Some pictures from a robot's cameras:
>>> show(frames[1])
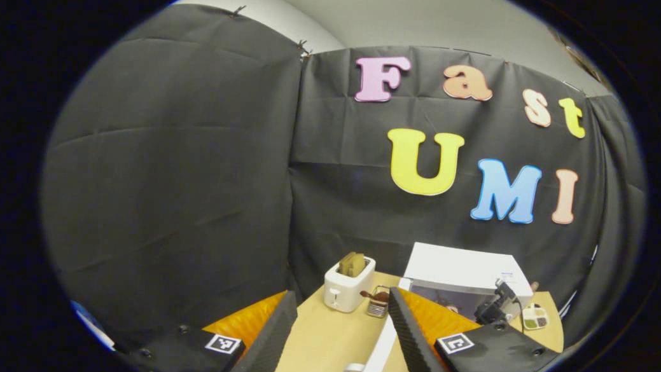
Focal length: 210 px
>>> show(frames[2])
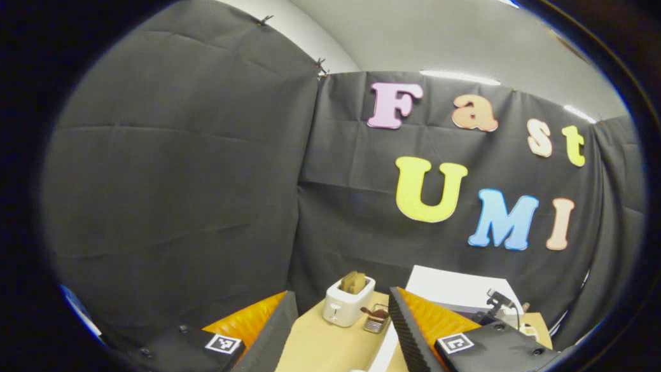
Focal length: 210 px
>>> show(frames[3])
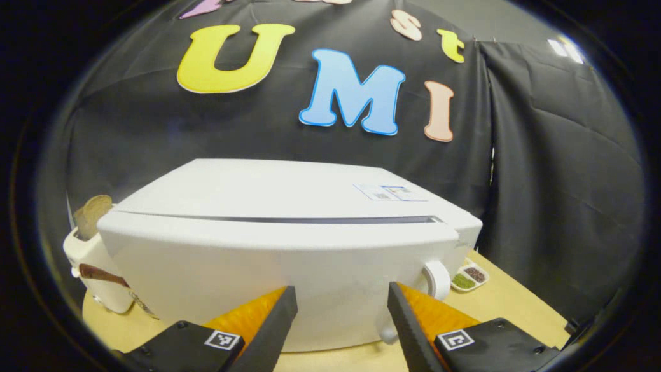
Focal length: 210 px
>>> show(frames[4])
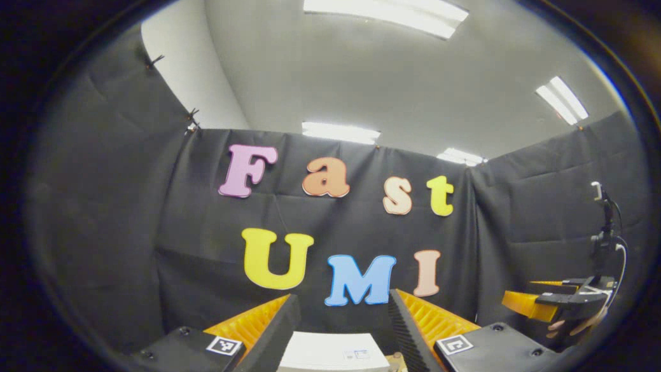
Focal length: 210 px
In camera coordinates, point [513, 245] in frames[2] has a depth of 691 mm.
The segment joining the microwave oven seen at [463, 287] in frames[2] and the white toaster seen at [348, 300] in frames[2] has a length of 425 mm.
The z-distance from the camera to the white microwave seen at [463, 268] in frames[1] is 519 mm.
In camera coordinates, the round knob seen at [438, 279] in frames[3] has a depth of 157 mm.
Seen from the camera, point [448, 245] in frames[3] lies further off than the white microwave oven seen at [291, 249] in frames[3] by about 37 mm.
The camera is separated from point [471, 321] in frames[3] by 66 mm.
